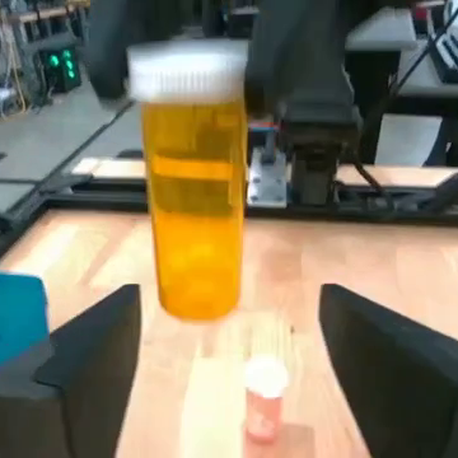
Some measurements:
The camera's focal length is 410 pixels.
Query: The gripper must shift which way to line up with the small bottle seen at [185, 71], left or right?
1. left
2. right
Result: 1
